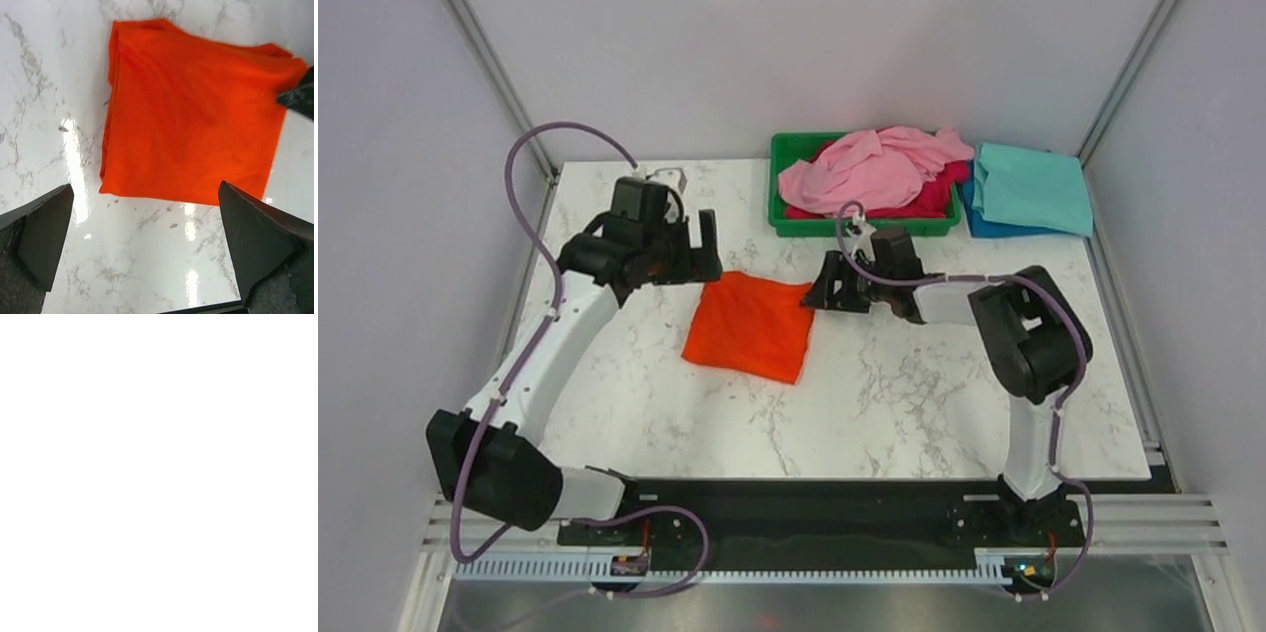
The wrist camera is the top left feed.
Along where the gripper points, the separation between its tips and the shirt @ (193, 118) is 14.2 centimeters.
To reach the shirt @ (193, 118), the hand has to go right.
